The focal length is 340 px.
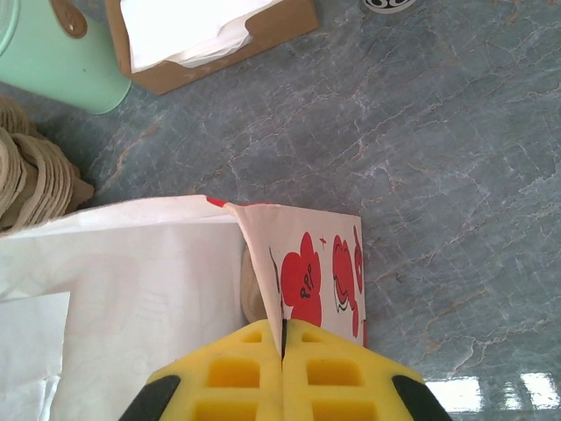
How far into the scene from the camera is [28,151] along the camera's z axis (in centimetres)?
36.4

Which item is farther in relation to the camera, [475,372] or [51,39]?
[51,39]

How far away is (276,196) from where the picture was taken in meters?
0.354

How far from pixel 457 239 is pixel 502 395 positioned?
0.130m

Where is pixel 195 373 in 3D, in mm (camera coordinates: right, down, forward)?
(-17, 31, 64)

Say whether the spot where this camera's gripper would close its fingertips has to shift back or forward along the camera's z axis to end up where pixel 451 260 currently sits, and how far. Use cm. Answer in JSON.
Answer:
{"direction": "forward", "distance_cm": 20.3}

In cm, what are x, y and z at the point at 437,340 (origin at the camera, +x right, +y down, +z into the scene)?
(13.4, 11.6, 29.7)

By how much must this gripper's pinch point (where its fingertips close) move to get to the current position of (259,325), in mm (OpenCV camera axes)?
(-6, -6, -9)

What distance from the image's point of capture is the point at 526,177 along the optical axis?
0.280m

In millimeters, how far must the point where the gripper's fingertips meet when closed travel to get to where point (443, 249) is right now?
248

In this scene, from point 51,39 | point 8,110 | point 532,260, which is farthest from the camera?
point 8,110

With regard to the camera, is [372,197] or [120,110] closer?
[372,197]

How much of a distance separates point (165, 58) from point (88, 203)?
8.58 inches

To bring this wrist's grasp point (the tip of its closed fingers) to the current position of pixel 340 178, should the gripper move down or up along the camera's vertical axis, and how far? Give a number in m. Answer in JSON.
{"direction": "up", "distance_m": 0.063}

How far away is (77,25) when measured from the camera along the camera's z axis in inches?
13.92

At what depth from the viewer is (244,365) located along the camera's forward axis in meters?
0.070

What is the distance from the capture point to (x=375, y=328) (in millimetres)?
315

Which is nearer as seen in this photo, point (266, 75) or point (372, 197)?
point (372, 197)

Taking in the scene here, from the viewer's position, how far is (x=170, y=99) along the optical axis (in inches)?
15.93

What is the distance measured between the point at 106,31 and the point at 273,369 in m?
0.454

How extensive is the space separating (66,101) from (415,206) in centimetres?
40.5

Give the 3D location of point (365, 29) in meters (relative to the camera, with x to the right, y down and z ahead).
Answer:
(0.080, -0.173, 0.330)

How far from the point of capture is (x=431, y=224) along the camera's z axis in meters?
0.303

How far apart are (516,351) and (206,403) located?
31.0 centimetres

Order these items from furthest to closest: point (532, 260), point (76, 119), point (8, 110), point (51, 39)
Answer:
point (76, 119), point (8, 110), point (51, 39), point (532, 260)

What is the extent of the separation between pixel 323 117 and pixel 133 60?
21.1cm

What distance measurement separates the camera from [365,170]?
0.324 m
